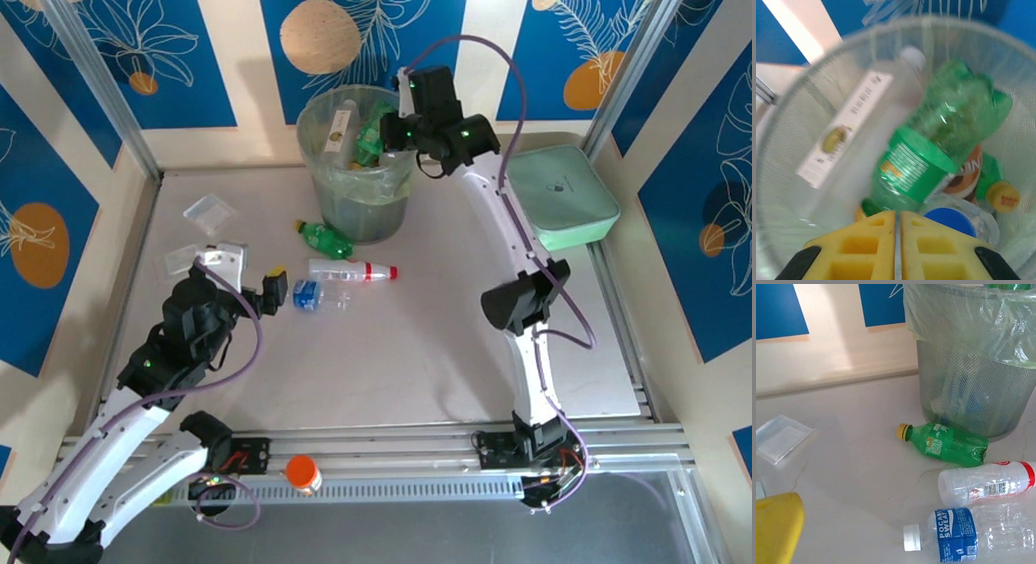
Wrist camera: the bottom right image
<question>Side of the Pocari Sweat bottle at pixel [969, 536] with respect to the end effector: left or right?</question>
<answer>Right</answer>
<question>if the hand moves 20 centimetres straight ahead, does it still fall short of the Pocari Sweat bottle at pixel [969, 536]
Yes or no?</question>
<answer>No</answer>
